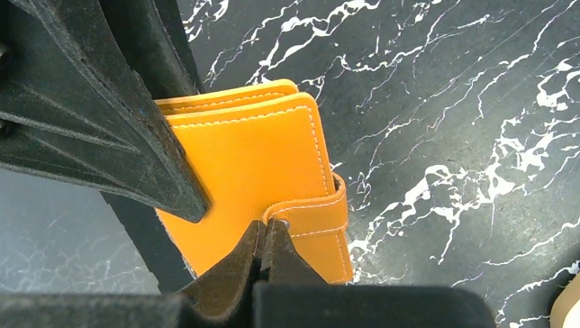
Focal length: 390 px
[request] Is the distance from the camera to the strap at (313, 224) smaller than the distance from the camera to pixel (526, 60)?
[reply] yes
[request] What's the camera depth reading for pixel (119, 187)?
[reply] around 5.5 inches
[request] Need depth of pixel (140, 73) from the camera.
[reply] around 5.3 inches
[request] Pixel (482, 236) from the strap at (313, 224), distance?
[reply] around 10.4 inches
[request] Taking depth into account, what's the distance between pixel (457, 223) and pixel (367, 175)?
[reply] around 3.7 inches
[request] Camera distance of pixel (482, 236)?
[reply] around 13.7 inches
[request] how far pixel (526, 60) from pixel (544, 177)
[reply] around 4.1 inches
